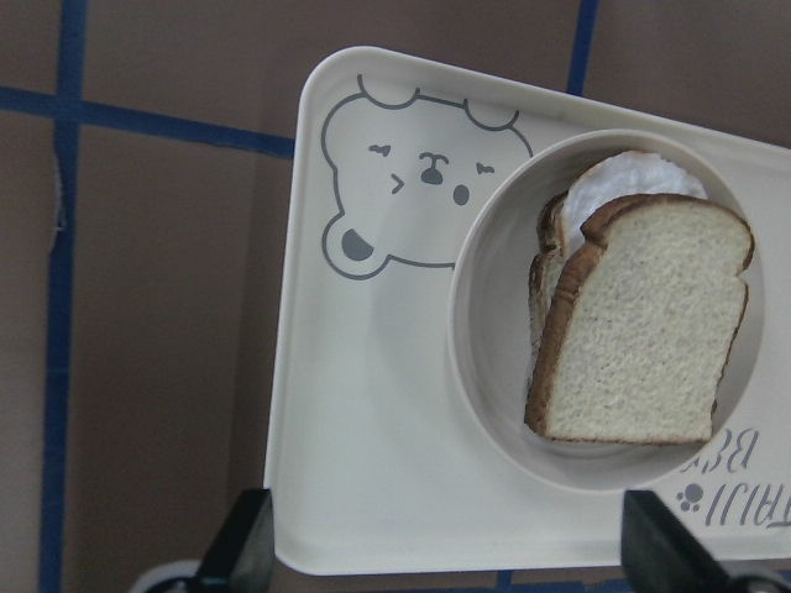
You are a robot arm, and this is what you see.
Operator: Could you tell me how far to the left or right the bread seen at x=649, y=302 is from the fingers, in cm? Tell me briefly.
Robot: It's 11.3 cm to the right.
Operator: Going by the picture from the wrist, should the gripper shift up or shift down to point at the bread seen at x=649, y=302? Tell me briefly.
Robot: Looks like up.
